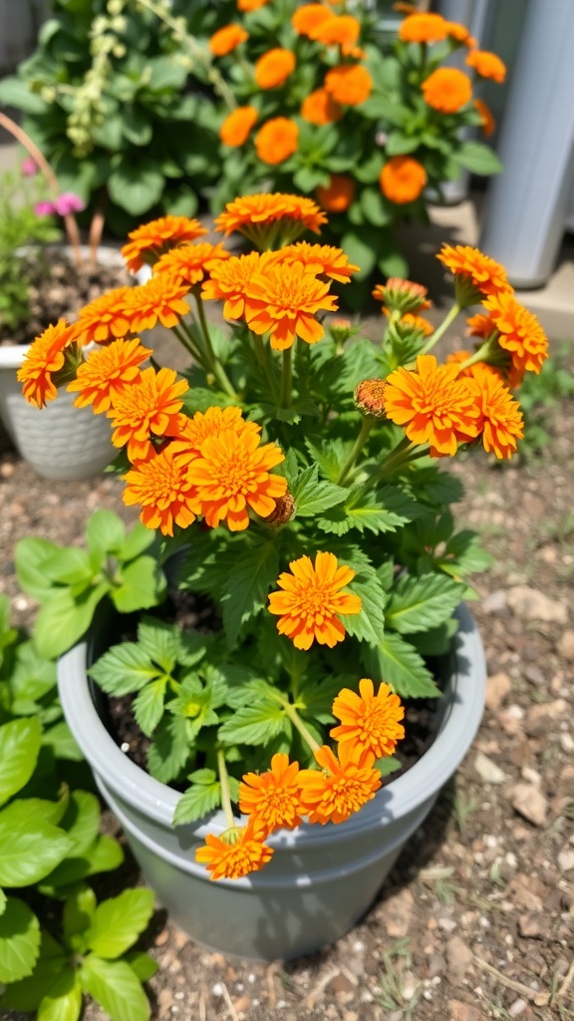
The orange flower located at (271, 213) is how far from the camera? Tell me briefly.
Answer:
About 54.5 cm from the camera.
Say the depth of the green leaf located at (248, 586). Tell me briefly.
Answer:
About 52.7 cm.
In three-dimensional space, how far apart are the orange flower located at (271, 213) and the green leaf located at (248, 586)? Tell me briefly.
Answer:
Straight line: 20.6 cm.
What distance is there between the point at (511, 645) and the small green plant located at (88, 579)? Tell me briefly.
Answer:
Around 44.2 cm.
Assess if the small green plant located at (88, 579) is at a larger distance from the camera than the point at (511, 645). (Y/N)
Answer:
N
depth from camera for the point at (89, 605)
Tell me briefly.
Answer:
67.0 cm, roughly.
